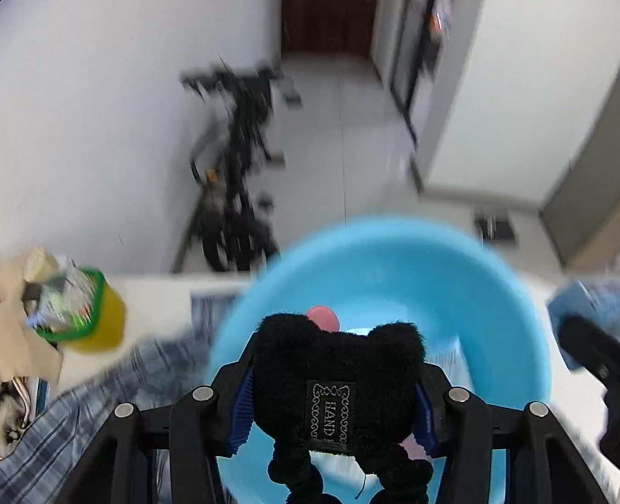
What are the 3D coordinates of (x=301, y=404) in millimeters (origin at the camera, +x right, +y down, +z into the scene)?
(-3, 49, 82)

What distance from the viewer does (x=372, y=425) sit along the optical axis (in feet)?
0.247

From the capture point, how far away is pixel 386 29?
2.294 m

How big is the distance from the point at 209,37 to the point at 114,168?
3.353 ft

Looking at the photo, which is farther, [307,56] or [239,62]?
[307,56]

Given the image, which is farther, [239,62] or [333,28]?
[333,28]

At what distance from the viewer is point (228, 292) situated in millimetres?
378

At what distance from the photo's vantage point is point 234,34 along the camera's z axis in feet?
4.870

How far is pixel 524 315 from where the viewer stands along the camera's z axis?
0.190 meters

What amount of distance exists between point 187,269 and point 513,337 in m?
1.316

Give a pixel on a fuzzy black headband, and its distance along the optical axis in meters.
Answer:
(338, 393), 0.081 meters

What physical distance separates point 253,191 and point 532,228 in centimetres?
177.5

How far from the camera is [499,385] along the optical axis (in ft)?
0.713

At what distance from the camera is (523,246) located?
1.337m

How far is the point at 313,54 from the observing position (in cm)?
305.4

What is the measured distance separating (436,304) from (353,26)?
3776mm

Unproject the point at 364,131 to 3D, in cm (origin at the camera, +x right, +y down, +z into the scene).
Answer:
(38.5, -89.5, 193.0)

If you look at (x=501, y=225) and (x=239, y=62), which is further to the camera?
(x=239, y=62)
